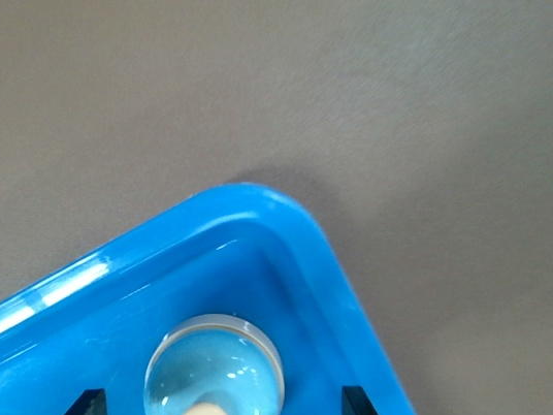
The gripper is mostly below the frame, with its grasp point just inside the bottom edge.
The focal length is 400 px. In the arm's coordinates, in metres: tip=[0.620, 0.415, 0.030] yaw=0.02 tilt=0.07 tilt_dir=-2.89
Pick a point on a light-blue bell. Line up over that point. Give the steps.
Light-blue bell: pixel (214, 390)
Going straight down, the gripper lands at: (223, 394)
Offset right in the image ≈ -0.004 m
Offset up in the image ≈ 0.004 m
Image right, in the arm's axes = (cos(yaw), sin(yaw)) = (cos(0.02), sin(0.02)) = (1.000, 0.020)
Image up, in the arm's axes = (-sin(yaw), cos(yaw)) = (-0.020, 1.000)
Move = offset right × image right + offset up × image up = -0.004 × (1.000, 0.020) + 0.004 × (-0.020, 1.000) = (-0.004, 0.004) m
New position = tip + move = (0.620, 0.415) + (-0.004, 0.004) = (0.616, 0.419) m
Length of the move = √((-0.004)² + 0.004²) = 0.006 m
Lined up before the move (within 0.02 m)? 0.006 < 0.02, so yes
